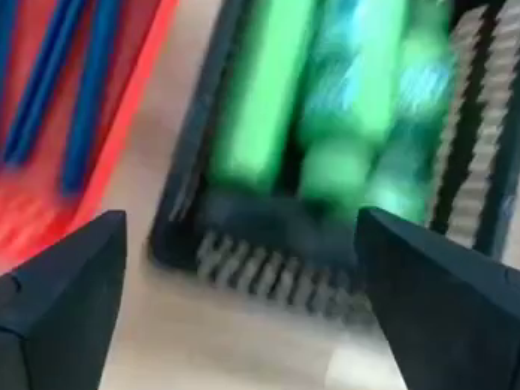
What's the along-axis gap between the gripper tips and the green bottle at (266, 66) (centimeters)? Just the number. 8.0
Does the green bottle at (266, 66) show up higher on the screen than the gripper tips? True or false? true
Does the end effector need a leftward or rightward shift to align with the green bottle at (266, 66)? right
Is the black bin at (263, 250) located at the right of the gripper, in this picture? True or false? true
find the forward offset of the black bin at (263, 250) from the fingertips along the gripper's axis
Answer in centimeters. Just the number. 8.0
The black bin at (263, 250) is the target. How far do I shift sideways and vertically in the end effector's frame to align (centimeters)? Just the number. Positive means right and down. (1.3, 5.3)
